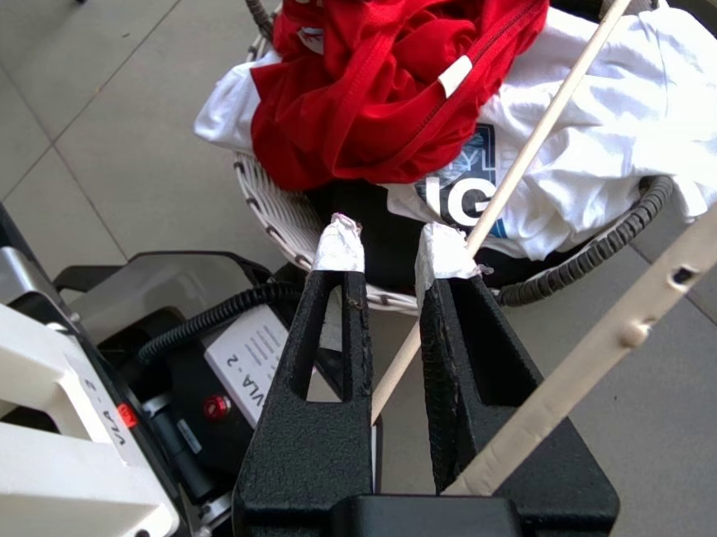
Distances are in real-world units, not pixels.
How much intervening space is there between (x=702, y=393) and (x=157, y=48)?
1.013 metres

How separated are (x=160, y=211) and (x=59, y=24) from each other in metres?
0.498

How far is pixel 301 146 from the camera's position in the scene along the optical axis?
0.404m

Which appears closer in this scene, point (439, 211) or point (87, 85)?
point (439, 211)

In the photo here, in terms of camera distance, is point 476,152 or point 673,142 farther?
point 476,152

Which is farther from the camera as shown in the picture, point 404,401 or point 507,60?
point 404,401

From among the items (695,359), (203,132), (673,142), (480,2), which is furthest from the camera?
(695,359)

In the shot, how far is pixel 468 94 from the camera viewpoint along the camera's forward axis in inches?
14.50

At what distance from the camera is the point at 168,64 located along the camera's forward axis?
0.969m

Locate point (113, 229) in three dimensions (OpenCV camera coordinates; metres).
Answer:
(-0.450, -0.072, 0.979)

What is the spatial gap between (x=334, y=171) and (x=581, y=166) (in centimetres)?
17.4

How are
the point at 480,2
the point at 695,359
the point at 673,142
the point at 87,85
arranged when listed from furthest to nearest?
the point at 87,85 → the point at 695,359 → the point at 480,2 → the point at 673,142

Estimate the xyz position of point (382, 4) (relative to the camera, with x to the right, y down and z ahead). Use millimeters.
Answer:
(17, -184, 371)

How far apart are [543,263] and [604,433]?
14.35 inches

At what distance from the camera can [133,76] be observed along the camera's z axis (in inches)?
39.21

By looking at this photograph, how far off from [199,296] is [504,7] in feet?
1.350

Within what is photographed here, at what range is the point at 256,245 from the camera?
0.870 metres

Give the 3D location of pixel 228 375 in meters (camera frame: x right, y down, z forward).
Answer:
(-0.137, 0.113, 0.569)

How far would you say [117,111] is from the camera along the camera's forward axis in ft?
3.286

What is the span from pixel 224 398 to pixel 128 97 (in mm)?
689

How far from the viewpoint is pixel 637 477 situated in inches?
25.53

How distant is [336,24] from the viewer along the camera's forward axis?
14.05 inches

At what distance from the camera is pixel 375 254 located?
1.513 feet
